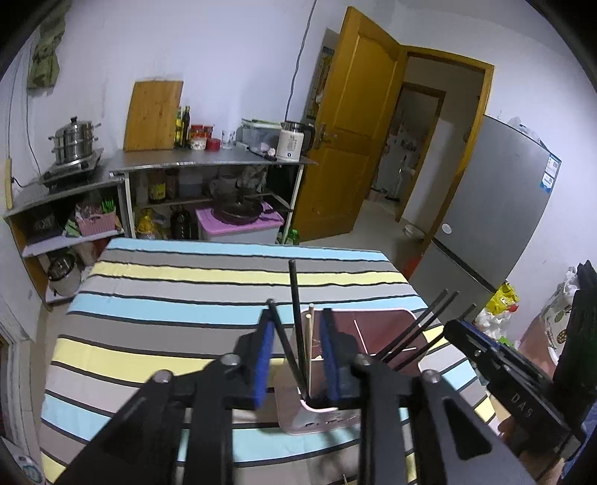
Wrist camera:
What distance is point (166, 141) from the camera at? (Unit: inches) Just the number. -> 42.2
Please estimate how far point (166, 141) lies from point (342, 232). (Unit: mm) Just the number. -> 1750
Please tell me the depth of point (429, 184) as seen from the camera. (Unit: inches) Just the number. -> 98.4
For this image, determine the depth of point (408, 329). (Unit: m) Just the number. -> 0.194
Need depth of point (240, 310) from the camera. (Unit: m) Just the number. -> 0.366
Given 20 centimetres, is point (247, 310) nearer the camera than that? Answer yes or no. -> no
